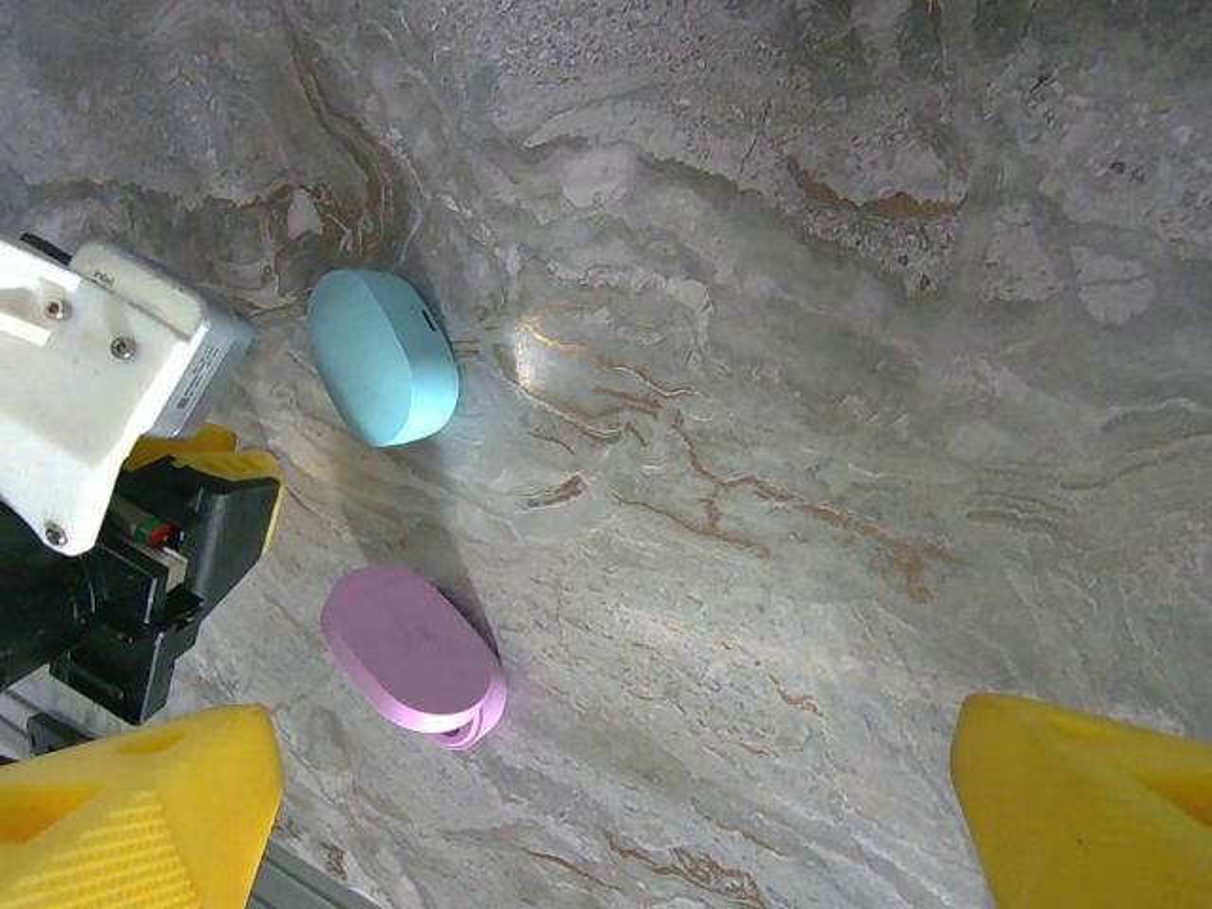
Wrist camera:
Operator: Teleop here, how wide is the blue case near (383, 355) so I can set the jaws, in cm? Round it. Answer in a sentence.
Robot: The width of the blue case near (383, 355) is 4 centimeters.
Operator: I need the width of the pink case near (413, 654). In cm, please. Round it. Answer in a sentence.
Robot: The real width of the pink case near (413, 654) is roughly 4 centimeters.
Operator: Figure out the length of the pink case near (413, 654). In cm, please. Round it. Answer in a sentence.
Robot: The span of the pink case near (413, 654) along its longest direction is 7 centimeters.
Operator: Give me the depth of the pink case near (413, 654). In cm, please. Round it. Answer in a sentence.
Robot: The distance between the lens and the pink case near (413, 654) is 22 centimeters.
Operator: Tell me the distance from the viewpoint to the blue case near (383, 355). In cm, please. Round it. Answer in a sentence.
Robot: From where the picture was taken, the blue case near (383, 355) is about 22 centimeters away.
